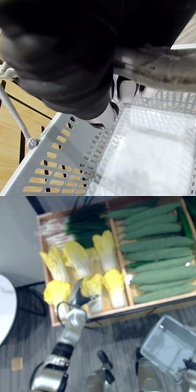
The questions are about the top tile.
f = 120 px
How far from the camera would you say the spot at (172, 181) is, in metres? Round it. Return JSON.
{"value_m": 0.24}
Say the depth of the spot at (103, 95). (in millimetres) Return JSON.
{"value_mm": 69}
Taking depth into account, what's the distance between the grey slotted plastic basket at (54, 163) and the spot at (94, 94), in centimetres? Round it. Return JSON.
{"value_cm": 21}
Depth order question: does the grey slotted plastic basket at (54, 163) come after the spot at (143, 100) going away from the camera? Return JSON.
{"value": false}
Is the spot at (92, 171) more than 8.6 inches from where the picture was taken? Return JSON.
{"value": true}
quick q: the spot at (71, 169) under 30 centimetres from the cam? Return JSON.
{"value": true}
